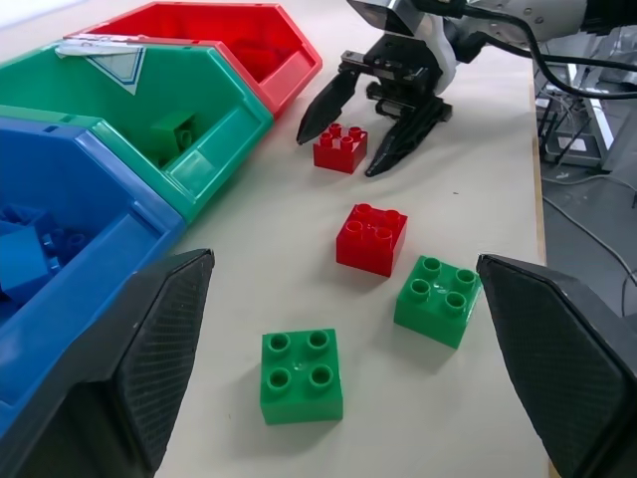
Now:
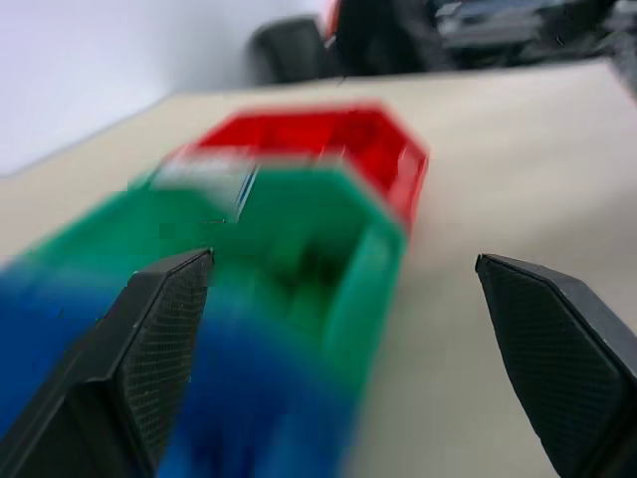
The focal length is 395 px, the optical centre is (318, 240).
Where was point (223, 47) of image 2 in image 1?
out of view
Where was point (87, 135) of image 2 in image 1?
[30, 23]
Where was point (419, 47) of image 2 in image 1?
out of view
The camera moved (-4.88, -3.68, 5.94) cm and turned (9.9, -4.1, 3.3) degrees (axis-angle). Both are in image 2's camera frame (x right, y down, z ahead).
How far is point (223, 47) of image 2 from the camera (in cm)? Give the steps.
Same point in image 1: out of view, so can't triangulate
Depth by eye: about 89.9 cm
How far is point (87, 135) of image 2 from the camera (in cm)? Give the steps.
Same point in image 1: (30, 23)
Lens distortion: small
Without the rotation = (30, 23) rotated by (-9.9, 4.1, -3.3) degrees = (80, 126)
Disparity in y = 126 - 135 = -9 px, too small to triangulate
Depth by eye: about 67.6 cm
